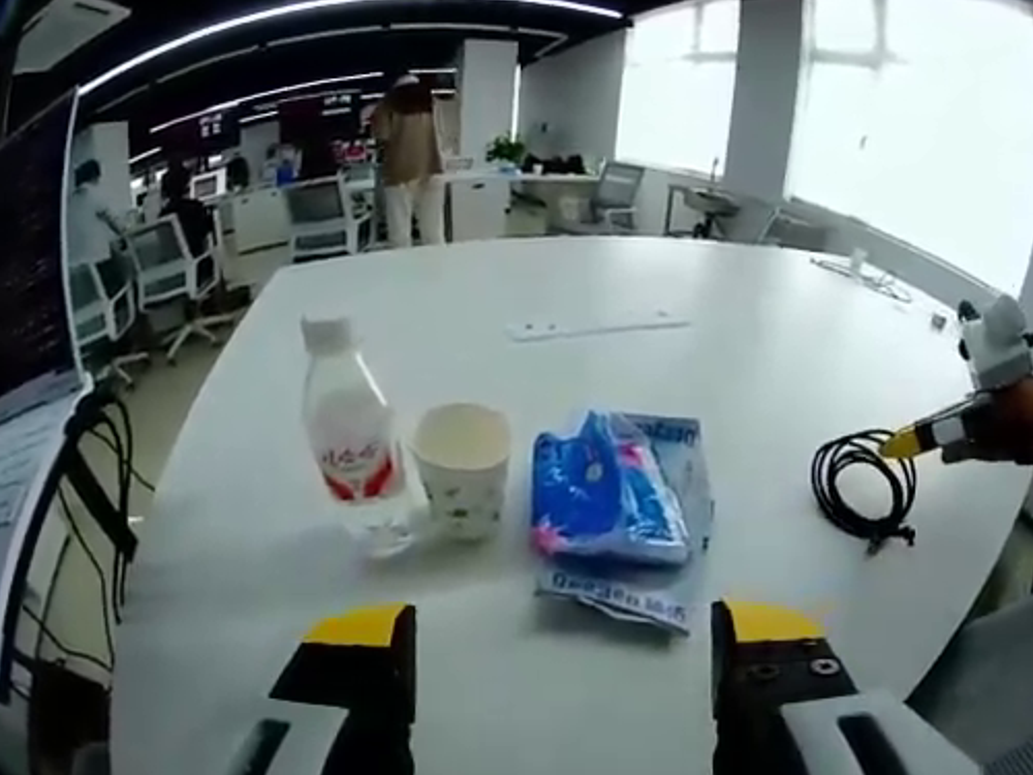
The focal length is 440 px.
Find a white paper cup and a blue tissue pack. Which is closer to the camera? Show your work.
White paper cup: pixel (459, 470), depth ≈ 25.1 cm
Blue tissue pack: pixel (612, 497), depth ≈ 28.7 cm
Compare the depths: 25.1 < 28.7
Closer: white paper cup
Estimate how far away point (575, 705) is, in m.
0.20
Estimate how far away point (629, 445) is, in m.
0.36
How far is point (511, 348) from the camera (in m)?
0.55
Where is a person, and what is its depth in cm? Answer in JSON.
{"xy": [403, 158], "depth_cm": 205.3}
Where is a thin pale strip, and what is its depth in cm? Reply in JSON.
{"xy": [598, 325], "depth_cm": 62.3}
